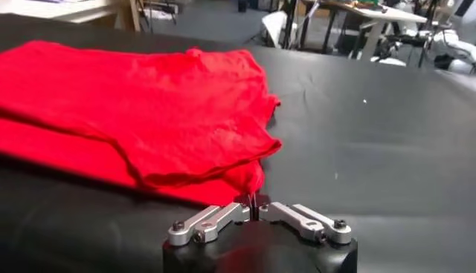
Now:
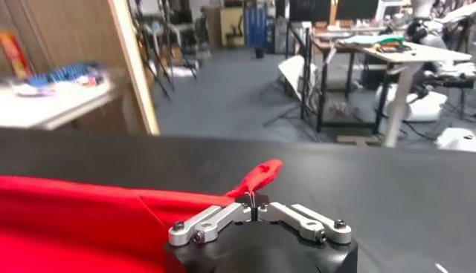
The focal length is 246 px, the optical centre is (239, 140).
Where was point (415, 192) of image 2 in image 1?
[360, 76]
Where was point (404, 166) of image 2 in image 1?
[357, 65]
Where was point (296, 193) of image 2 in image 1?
[283, 70]
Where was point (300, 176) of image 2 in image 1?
[286, 63]
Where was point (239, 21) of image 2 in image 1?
out of view
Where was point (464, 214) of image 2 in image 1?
[385, 86]
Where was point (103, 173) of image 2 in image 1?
[134, 49]
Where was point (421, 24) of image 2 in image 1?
out of view
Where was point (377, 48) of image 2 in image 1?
[355, 4]
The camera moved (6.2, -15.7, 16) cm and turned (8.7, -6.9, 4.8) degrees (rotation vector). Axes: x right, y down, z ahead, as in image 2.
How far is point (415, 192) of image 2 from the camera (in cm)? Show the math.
In image 1: (360, 76)
Lens distortion: small
Corrected for the turn = (360, 76) rotated by (-8.7, 6.9, -4.8) degrees = (390, 100)
Parallax in y = 100 − 192 = -92 px
Pixels from centre = 100 − 140 = -40 px
Depth = (focal length × move down − pixels from centre × move ahead) / parallax = (246 × (-15.7) − (-40) × 16) / (-92) = (-3862.2 − (-640)) / (-92) = -3222.2 / (-92) = 35.0 cm
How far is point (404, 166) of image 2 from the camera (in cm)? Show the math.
In image 1: (357, 65)
Lens distortion: small
Corrected for the turn = (357, 65) rotated by (-8.7, 6.9, -4.8) degrees = (385, 90)
Parallax in y = 90 − 166 = -76 px
Pixels from centre = 90 − 140 = -50 px
Depth = (focal length × move down − pixels from centre × move ahead) / parallax = (246 × (-15.7) − (-50) × 16) / (-76) = (-3862.2 − (-800)) / (-76) = -3062.2 / (-76) = 40.3 cm
